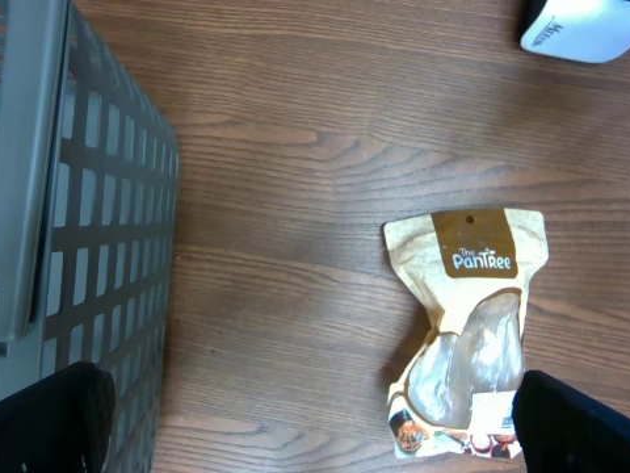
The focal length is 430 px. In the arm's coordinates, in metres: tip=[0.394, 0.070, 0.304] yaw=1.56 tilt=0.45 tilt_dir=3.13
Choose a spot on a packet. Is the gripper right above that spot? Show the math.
Packet: at (467, 254)
Where the gripper would land: (309, 270)
Offset right in the image ≈ 0.140 m
Offset up in the image ≈ 0.020 m
Image right, in the arm's axes = (cos(yaw), sin(yaw)) = (cos(1.56), sin(1.56)) = (0.011, 1.000)
Image up, in the arm's axes = (-sin(yaw), cos(yaw)) = (-1.000, 0.011)
Move = offset right * image right + offset up * image up = 0.140 * (0.011, 1.000) + 0.020 * (-1.000, 0.011) = (-0.018, 0.140) m
Goal = tip + move = (0.394, 0.070) + (-0.018, 0.140) = (0.376, 0.210) m
Distance to move = sqrt((-0.018)^2 + 0.140^2) = 0.141 m
Lined up (within 0.02 m)? 0.141 >= 0.02, so no
